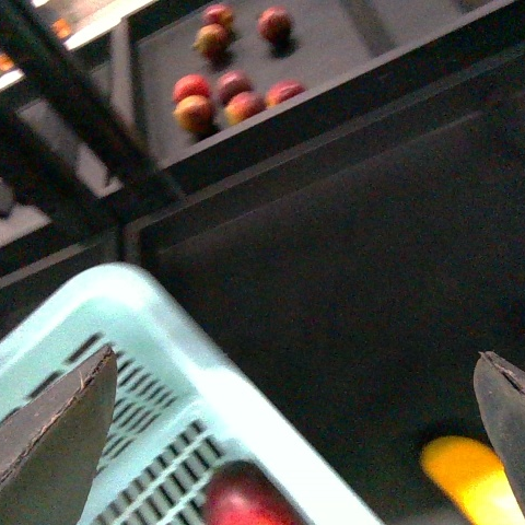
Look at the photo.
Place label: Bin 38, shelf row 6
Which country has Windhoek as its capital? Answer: Namibia
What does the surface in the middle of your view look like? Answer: It is a plain, dark, nearly black flat surface.
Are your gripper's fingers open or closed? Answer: They are open, with a wide gap between them.
Is the red mango at (x=243, y=498) still farther away than 0.18 m along the line the tool tip is pointing? Answer: no
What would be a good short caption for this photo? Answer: Gripper over a pale basket and scattered fruit
left or right to line up w/ the red mango at (x=243, y=498)? Answer in a sentence. Answer: Relative to my fingers, the red mango at (x=243, y=498) is on my left.
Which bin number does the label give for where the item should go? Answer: The label gives bin 38.
